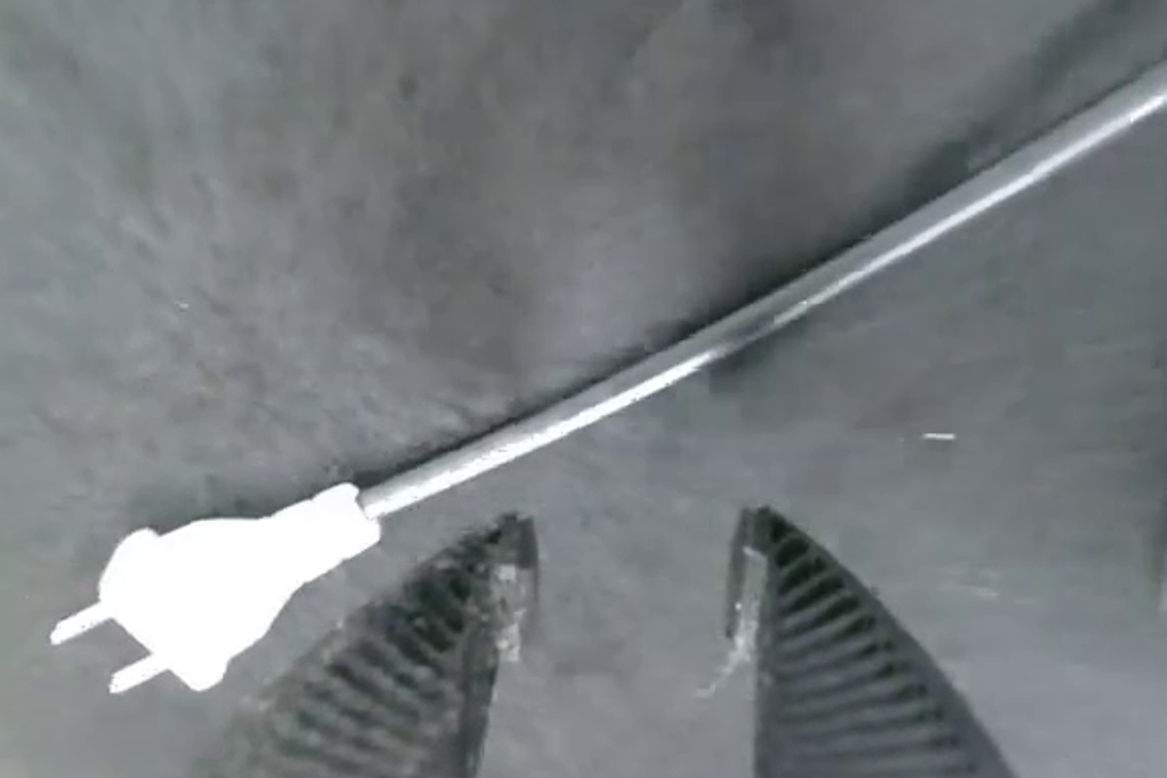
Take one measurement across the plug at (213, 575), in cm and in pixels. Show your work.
Real span: about 2.3 cm
Endpoints: (175, 532), (265, 633)
Span in the image = sqrt((265 - 175)^2 + (633 - 532)^2) = 135 px
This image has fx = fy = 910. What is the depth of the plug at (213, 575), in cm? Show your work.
Depth = focal length * real span / span in the image = 910 * 2.3 / 135 = 15.5 cm
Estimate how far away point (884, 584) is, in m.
0.166
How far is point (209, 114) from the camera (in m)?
0.128
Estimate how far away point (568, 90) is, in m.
0.127
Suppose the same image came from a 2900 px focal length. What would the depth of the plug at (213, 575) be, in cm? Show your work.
Depth = focal length * real span / span in the image = 2900 * 2.3 / 135 = 49.4 cm
